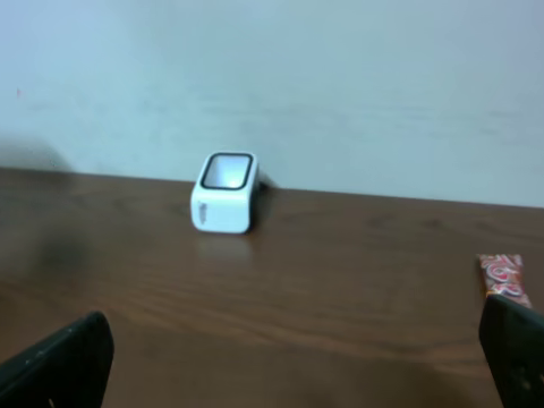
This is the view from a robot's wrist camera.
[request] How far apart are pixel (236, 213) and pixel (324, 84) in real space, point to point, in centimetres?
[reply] Just about 24.4 centimetres.
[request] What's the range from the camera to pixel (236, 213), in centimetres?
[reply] 52.9 centimetres from the camera.
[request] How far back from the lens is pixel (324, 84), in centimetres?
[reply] It's roughly 57.1 centimetres from the lens.
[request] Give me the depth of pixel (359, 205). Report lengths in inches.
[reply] Pixel (359, 205) sits about 24.0 inches away.
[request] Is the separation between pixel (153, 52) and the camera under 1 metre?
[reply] Yes.
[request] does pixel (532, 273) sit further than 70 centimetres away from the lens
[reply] No.
